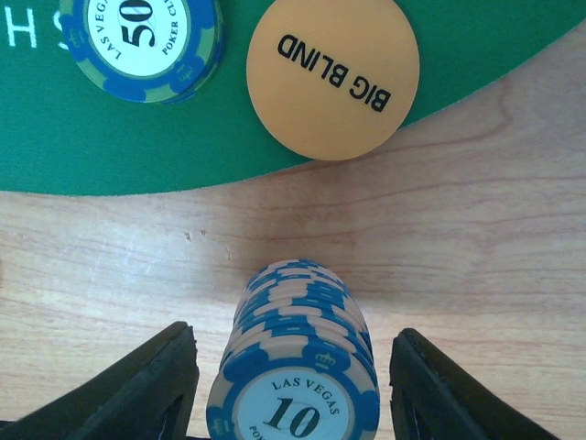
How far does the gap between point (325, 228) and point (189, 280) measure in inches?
1.98

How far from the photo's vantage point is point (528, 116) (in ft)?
0.360

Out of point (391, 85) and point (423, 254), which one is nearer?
point (391, 85)

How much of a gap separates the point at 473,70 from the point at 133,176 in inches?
4.25

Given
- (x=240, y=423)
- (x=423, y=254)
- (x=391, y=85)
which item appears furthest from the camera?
(x=423, y=254)

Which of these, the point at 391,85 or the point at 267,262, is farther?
the point at 267,262

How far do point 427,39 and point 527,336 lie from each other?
109mm

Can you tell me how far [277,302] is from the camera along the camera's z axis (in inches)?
3.57

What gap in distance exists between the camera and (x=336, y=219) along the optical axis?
0.389ft

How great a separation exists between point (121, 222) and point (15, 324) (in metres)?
0.058

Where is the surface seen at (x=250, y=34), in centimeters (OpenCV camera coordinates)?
(-1.2, -5.2, 10.1)

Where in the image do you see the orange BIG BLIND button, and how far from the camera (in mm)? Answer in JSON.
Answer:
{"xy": [331, 77], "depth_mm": 101}

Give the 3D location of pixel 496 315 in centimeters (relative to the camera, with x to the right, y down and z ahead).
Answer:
(7.3, 3.5, 12.8)

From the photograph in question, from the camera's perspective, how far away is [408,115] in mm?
107

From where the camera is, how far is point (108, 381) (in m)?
0.060

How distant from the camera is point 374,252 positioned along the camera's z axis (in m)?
0.121

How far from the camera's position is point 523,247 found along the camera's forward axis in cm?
12.1

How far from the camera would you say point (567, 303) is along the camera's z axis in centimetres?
12.7
